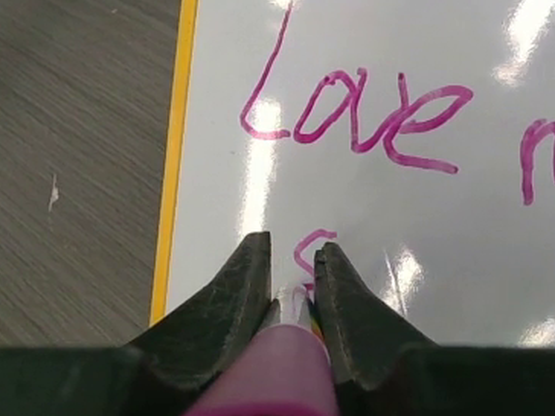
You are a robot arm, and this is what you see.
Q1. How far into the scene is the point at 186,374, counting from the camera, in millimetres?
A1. 71

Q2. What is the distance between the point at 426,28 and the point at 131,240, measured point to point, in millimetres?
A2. 225

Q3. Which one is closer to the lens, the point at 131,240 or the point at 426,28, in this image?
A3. point at 426,28

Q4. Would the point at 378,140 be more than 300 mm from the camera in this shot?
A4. No

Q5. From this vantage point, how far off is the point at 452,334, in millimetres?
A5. 164

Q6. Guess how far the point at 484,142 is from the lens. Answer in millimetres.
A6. 152

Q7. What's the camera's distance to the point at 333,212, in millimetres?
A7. 175

